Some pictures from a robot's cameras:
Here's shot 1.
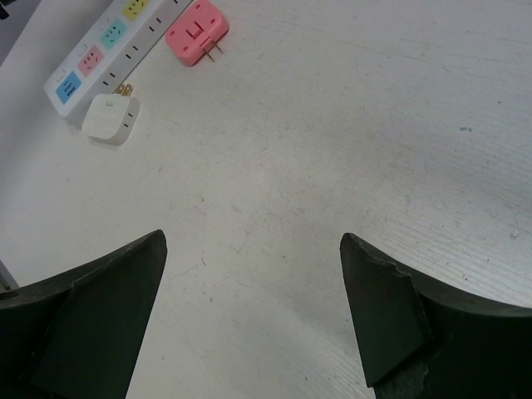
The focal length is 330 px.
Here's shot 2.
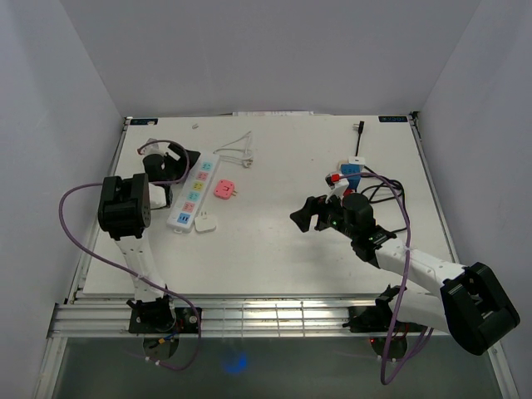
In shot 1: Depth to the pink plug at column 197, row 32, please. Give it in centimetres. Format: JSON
{"estimate_cm": 34.3}
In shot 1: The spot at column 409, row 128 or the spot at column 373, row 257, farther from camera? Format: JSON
{"estimate": "spot at column 409, row 128"}
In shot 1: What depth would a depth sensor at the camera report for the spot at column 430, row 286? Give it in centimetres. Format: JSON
{"estimate_cm": 8.7}
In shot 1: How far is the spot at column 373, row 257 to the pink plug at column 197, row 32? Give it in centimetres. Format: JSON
{"estimate_cm": 32.6}
